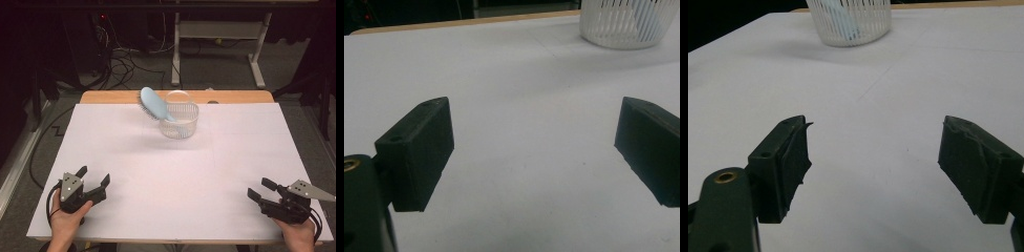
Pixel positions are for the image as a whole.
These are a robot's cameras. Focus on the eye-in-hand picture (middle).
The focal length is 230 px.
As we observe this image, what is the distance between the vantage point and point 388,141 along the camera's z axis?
7.3cm

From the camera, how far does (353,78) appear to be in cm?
24.9

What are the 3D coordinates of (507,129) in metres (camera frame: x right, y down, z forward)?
(-0.004, 0.003, 0.187)

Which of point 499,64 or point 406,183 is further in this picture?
point 499,64

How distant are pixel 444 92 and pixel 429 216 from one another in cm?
13.2

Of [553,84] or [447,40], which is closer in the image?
[553,84]

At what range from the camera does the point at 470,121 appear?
0.195 m

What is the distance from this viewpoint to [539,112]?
8.00 inches

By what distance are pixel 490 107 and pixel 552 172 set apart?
0.088 m

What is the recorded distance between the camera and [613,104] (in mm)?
213

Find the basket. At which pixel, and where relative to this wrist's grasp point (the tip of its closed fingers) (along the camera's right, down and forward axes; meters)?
(630, 24), offset (0.140, -0.125, 0.174)

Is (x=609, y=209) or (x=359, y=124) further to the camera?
(x=359, y=124)

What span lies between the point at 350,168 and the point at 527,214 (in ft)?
0.303

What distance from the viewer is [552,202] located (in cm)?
13.7

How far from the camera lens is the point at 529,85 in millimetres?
238

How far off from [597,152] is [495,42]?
0.752 ft

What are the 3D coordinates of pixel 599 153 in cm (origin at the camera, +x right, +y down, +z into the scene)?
(6.5, 2.1, 16.6)

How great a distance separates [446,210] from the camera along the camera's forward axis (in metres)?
0.133
